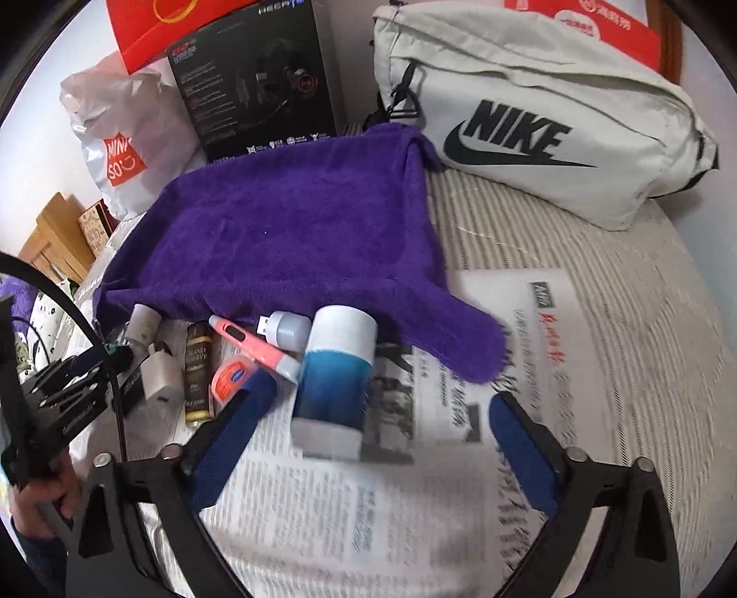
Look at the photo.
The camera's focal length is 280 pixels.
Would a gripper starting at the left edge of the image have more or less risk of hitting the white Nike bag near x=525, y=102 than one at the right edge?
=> less
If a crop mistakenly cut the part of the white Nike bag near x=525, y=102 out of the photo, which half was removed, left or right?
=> right
